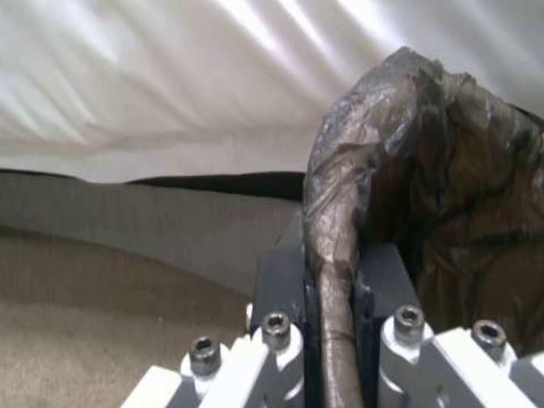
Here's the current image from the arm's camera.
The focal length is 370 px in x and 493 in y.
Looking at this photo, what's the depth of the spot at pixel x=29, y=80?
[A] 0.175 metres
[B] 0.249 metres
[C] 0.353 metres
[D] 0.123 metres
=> C
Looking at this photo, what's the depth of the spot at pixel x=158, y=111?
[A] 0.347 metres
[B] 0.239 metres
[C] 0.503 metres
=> A
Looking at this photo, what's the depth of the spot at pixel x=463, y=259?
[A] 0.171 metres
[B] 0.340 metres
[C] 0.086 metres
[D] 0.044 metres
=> A
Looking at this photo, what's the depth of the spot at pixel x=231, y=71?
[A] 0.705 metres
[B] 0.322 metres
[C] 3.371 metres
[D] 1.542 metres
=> B
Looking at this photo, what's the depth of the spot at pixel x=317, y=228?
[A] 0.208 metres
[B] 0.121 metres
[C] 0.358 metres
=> B
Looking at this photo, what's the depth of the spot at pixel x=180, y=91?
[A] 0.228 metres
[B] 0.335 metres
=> B
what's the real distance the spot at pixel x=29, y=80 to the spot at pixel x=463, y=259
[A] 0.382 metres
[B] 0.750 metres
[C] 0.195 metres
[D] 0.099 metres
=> A
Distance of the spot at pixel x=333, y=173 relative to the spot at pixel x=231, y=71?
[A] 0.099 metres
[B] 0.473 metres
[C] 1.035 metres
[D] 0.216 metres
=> D
